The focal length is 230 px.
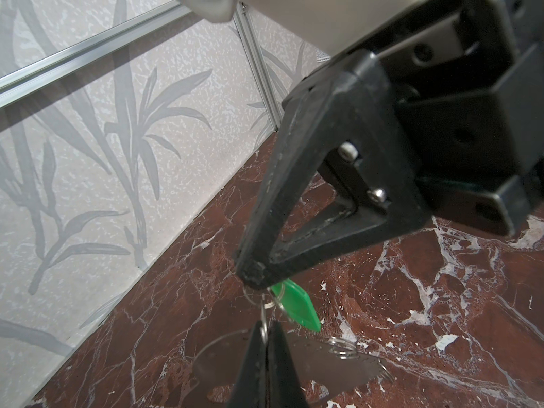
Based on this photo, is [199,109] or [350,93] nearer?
[350,93]

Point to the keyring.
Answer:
(345, 345)

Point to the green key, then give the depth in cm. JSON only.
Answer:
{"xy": [297, 309], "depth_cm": 12.0}

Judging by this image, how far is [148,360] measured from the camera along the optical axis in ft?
1.285

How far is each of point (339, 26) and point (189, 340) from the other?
44.4cm

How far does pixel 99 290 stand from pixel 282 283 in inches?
22.94

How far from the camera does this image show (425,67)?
69 millimetres

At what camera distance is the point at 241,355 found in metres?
0.343

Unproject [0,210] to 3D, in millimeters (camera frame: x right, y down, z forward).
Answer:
(-461, 11, 381)

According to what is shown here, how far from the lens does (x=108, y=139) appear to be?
480 millimetres

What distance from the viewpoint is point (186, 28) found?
560 millimetres

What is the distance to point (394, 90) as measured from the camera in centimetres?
7.7

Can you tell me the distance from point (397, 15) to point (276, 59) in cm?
71.1

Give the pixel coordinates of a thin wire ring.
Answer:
(263, 317)

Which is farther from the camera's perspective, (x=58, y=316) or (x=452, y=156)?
(x=58, y=316)

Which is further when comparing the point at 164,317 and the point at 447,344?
the point at 164,317

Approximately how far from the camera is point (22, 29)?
36.5 cm

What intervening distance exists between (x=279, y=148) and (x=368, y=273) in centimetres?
32.3

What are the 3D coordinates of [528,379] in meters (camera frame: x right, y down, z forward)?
(0.257, 0.164, 0.232)

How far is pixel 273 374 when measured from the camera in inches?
2.60
